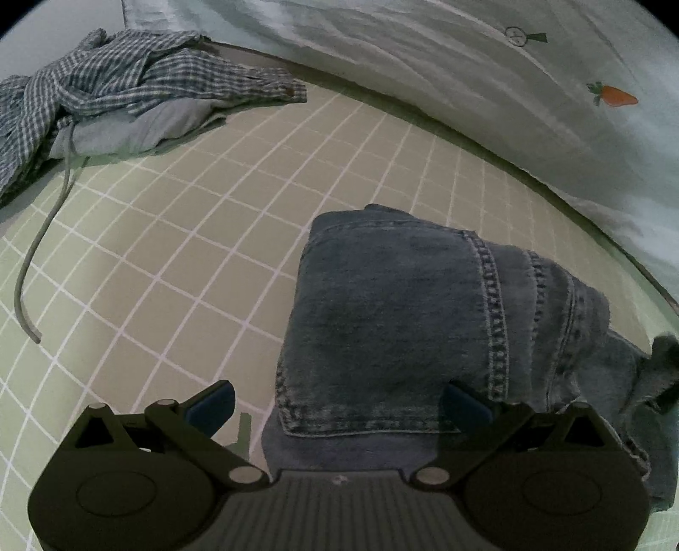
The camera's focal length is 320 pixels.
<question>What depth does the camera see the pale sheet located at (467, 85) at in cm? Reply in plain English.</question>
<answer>The depth is 30.3 centimetres.</answer>
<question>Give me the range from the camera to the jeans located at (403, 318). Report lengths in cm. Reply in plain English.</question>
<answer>Roughly 15.3 centimetres.</answer>
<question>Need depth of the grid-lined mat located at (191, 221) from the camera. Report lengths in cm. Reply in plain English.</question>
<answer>Estimated at 22.9 centimetres.</answer>
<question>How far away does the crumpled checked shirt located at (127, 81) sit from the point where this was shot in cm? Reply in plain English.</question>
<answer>Depth: 21.5 centimetres.</answer>
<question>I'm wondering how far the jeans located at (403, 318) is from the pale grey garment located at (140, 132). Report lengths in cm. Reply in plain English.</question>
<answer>Approximately 29.7 centimetres.</answer>
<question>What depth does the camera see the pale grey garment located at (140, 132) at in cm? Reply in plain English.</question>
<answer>Approximately 24.0 centimetres.</answer>
